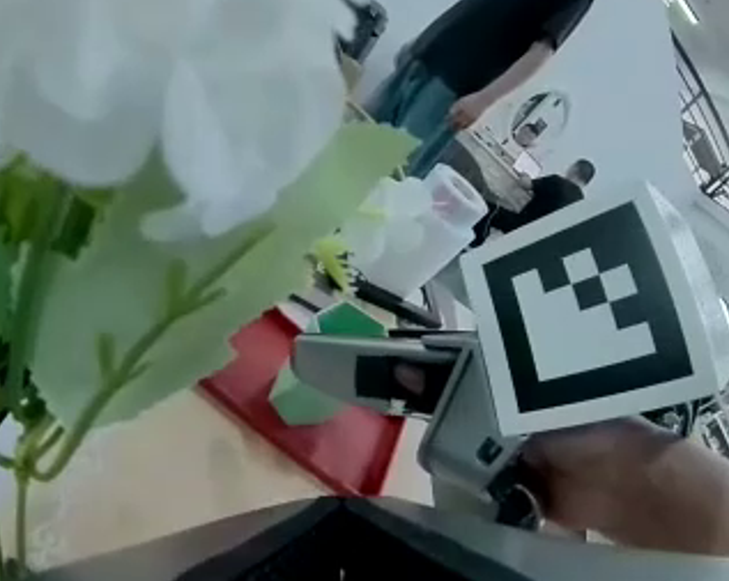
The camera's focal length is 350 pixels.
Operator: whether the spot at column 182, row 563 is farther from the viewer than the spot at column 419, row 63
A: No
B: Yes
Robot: A: No
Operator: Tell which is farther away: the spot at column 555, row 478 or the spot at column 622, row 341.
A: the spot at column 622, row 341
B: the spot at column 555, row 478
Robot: B: the spot at column 555, row 478
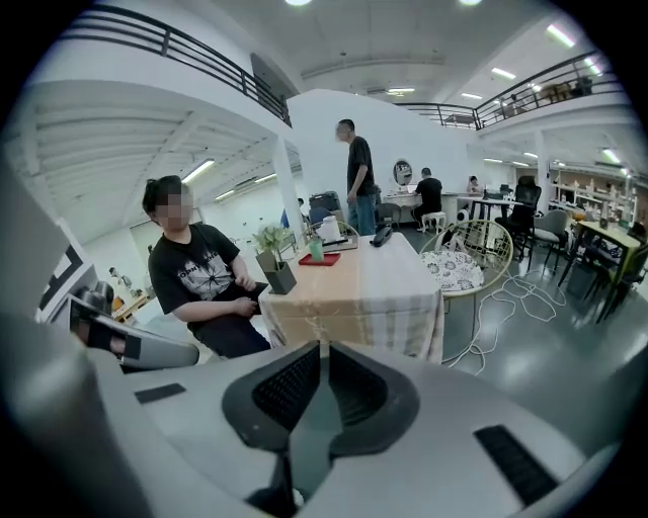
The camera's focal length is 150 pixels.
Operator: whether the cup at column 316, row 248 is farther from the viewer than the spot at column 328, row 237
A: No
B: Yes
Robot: A: No
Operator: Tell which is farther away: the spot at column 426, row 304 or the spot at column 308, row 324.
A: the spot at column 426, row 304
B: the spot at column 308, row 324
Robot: B: the spot at column 308, row 324
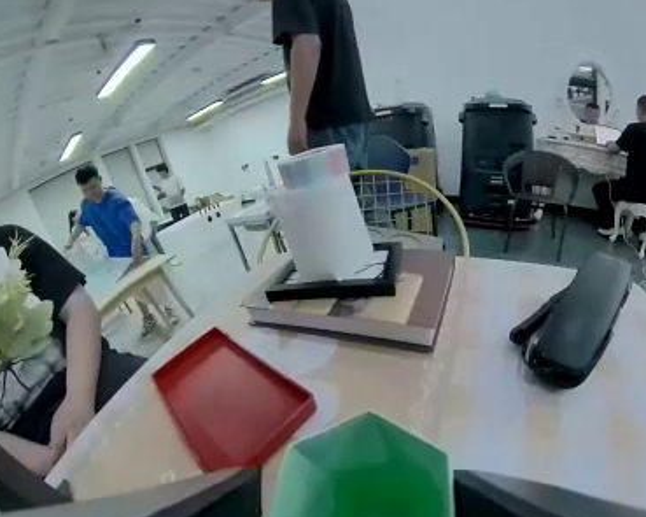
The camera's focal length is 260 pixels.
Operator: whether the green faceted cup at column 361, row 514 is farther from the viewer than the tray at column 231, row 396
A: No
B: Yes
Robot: A: No
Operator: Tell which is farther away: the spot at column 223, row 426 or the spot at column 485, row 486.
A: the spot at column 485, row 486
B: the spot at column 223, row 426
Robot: B: the spot at column 223, row 426
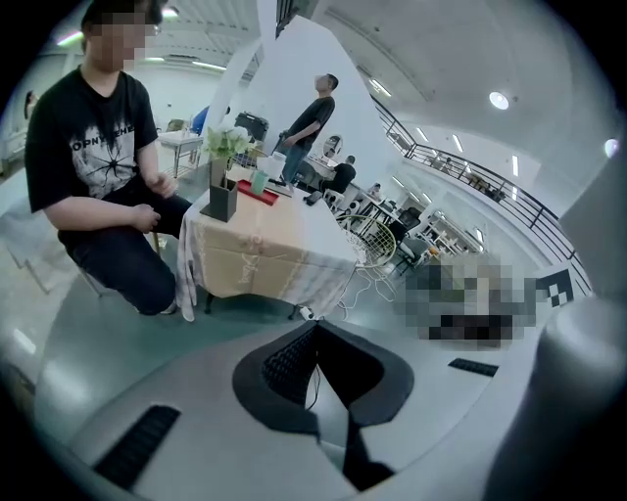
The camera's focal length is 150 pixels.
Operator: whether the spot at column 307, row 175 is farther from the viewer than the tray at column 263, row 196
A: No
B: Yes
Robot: B: Yes
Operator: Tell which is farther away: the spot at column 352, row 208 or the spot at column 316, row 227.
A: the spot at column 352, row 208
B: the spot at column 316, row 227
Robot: A: the spot at column 352, row 208
